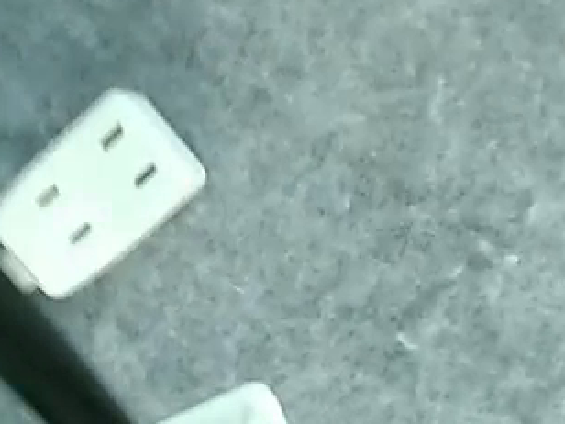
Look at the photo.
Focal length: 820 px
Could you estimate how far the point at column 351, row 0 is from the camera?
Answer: About 219 millimeters.
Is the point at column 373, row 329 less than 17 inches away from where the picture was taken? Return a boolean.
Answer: True
